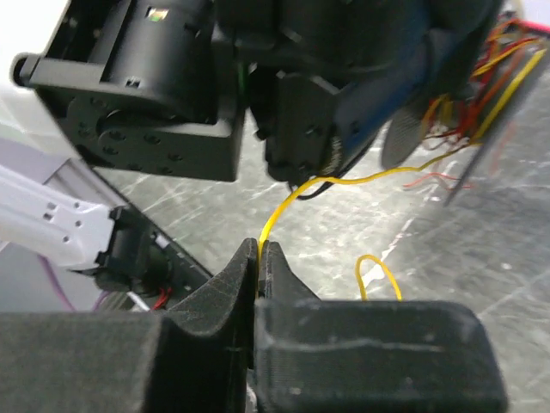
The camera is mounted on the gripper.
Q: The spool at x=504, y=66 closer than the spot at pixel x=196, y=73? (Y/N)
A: N
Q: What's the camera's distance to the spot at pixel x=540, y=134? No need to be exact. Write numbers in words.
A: Forty-eight centimetres
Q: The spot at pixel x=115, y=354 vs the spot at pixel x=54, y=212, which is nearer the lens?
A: The spot at pixel x=115, y=354
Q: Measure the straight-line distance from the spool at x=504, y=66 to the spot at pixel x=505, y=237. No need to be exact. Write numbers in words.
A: Twenty-six centimetres
